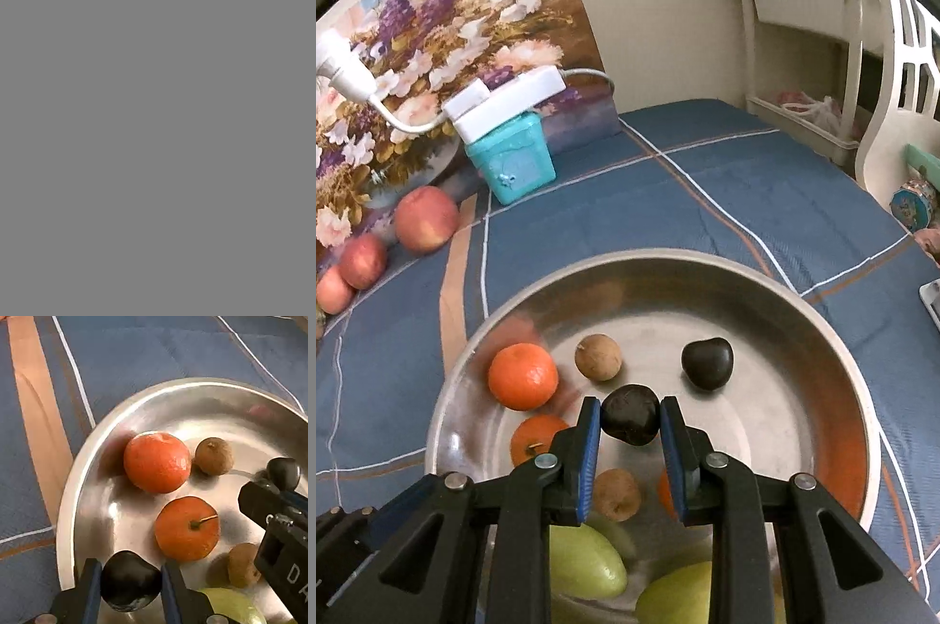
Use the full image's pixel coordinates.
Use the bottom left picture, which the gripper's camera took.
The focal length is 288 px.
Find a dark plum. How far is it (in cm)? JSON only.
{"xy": [130, 581], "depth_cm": 10.7}
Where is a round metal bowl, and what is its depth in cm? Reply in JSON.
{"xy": [76, 489], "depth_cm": 13.6}
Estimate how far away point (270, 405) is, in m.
0.19
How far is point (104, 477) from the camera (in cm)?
15.7
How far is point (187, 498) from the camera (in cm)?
15.3
